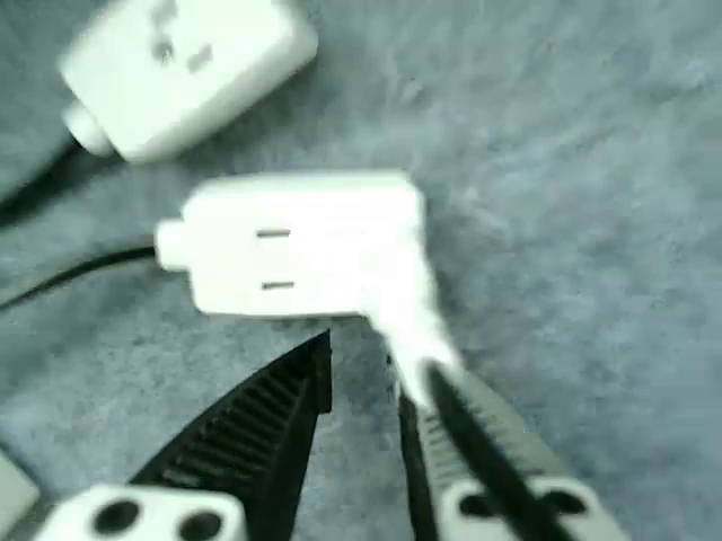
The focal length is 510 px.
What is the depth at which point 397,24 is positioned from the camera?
9.1cm

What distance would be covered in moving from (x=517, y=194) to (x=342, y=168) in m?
0.04

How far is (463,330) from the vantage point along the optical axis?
11.4cm

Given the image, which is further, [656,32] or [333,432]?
[333,432]

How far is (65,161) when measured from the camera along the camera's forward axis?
102 millimetres

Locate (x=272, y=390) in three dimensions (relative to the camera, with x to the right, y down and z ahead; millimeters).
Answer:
(-18, 25, 106)

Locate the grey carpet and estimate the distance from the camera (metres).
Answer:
(586,203), 0.102 metres

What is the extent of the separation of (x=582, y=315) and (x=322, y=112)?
7.0 cm

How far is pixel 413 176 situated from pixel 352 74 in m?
0.02

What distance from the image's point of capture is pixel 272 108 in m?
0.10

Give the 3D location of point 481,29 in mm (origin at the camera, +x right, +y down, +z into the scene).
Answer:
(21, -43, 91)

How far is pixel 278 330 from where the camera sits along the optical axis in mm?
116

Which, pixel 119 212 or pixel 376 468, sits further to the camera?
pixel 376 468

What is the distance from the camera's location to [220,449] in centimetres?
8.8

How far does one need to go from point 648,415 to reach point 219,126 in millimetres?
117

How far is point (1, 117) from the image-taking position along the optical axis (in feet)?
0.33

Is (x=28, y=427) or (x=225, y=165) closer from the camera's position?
(x=225, y=165)

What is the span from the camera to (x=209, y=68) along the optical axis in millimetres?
93
